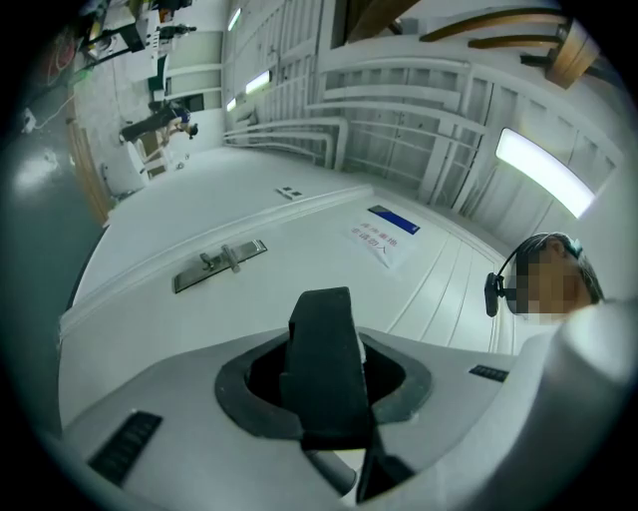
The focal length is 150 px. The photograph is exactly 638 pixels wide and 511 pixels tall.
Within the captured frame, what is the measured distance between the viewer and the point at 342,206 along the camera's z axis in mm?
786

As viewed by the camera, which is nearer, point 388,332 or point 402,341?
point 402,341

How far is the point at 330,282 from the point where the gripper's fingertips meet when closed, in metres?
0.307

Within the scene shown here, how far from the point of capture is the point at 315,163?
1.542 metres

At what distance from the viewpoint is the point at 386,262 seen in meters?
0.486

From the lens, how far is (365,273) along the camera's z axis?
17.58 inches

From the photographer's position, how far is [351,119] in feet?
4.197

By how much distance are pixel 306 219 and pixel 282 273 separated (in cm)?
31.8

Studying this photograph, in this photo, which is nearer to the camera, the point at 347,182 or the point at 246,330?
the point at 246,330

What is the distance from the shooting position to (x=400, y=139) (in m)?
1.053

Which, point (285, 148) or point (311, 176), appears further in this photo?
point (285, 148)

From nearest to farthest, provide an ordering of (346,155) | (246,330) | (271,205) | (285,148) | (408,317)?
(246,330), (408,317), (271,205), (346,155), (285,148)

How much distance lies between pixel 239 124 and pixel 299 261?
481.2cm

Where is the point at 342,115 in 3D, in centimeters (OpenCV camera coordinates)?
(22.7, -148.7, 129.1)

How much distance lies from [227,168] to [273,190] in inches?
43.04

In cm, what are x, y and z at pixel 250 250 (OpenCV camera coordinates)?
(-24.1, -0.7, 48.4)

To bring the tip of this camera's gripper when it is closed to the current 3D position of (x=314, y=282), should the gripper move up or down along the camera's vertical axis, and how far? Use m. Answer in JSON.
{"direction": "down", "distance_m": 0.033}

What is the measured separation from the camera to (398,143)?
1.104 metres

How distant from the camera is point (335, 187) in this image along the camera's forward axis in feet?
3.263

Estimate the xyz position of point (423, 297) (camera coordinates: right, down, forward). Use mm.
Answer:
(303, 137, 388)

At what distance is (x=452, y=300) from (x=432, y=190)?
89.0cm

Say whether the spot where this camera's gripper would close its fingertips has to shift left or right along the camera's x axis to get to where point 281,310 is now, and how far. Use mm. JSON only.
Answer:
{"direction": "left", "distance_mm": 104}

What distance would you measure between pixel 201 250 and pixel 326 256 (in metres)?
0.451

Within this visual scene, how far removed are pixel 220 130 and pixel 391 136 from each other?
539.9 centimetres

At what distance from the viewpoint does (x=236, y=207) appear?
71.4 cm

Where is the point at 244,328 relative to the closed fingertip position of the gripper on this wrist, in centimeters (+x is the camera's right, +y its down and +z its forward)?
(-18.3, 12.3, 19.0)

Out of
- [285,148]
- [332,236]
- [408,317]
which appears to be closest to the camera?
[408,317]
